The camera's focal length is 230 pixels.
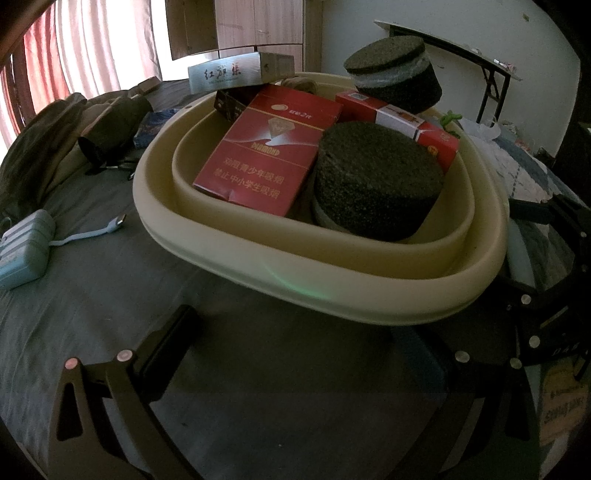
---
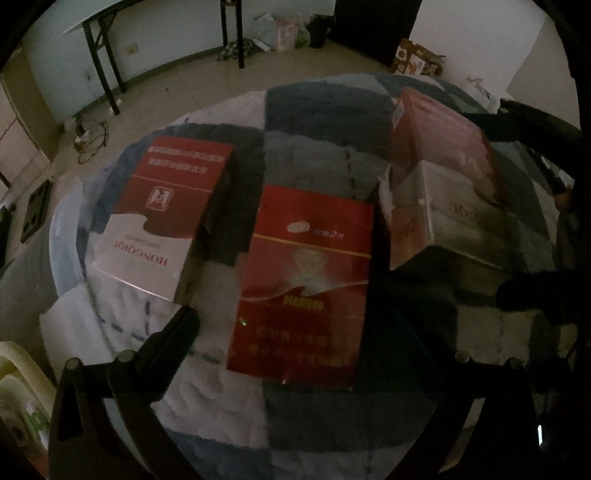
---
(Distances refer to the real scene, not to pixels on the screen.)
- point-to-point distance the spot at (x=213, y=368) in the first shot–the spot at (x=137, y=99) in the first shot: 301 millimetres
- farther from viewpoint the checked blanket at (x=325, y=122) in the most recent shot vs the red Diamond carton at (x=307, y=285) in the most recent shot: the checked blanket
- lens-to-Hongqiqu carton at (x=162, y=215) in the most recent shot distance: 96 millimetres
